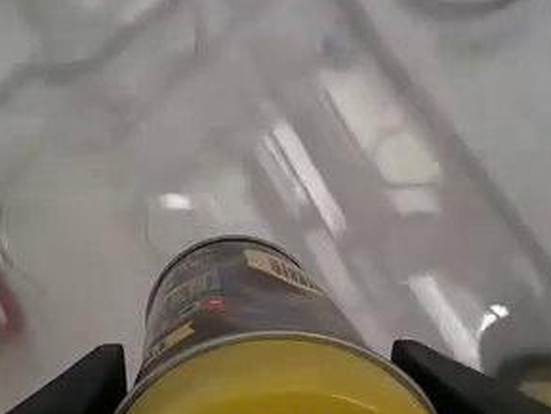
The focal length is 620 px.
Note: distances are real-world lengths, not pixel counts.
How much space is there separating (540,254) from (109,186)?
225 mm

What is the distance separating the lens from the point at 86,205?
35.6 cm

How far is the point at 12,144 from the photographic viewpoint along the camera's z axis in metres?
0.370

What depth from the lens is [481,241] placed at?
0.971 ft

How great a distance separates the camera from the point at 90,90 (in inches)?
13.86

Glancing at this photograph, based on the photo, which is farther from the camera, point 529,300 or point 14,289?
point 14,289

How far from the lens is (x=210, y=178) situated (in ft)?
1.092

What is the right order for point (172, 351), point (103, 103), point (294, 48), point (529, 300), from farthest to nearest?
point (103, 103), point (294, 48), point (529, 300), point (172, 351)

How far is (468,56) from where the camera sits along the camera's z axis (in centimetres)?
29.5

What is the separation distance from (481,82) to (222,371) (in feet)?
0.834

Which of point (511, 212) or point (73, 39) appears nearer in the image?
point (511, 212)

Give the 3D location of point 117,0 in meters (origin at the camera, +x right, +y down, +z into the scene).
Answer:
(-0.089, -0.114, 0.345)

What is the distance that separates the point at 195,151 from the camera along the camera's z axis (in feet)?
1.098

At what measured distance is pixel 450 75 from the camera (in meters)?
0.297

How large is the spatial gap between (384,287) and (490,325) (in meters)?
0.051

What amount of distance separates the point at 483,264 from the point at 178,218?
15.7 cm

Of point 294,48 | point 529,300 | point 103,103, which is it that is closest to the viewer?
point 529,300

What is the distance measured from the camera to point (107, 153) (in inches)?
13.80

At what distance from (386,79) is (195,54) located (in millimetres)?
100

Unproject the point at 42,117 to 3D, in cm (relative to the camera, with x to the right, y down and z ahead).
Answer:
(-14.0, -5.4, 36.2)

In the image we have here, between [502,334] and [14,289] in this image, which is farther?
[14,289]

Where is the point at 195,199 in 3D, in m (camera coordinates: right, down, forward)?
(-0.044, -0.004, 0.336)

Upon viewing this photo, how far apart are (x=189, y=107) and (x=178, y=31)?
0.134 feet
